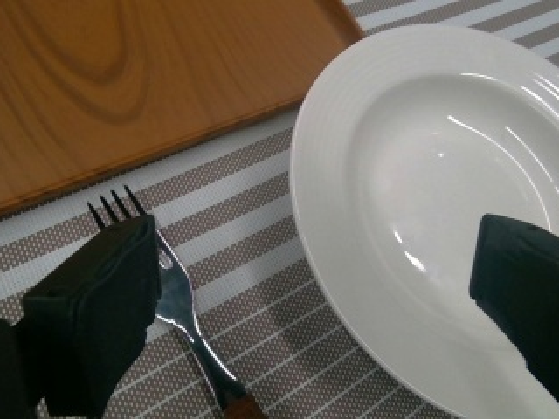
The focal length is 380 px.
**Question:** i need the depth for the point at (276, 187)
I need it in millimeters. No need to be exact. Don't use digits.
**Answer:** two hundred four millimetres

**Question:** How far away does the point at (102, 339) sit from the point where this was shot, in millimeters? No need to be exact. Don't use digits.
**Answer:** sixty-seven millimetres

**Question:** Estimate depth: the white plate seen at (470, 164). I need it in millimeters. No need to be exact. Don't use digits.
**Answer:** two hundred twenty-five millimetres

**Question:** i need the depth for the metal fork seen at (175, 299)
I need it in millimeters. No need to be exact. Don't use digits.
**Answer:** one hundred seventy-one millimetres

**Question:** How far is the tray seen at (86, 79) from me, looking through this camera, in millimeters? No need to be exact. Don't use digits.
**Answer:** one hundred ninety-nine millimetres

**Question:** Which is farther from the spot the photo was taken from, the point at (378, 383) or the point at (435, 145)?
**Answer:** the point at (435, 145)

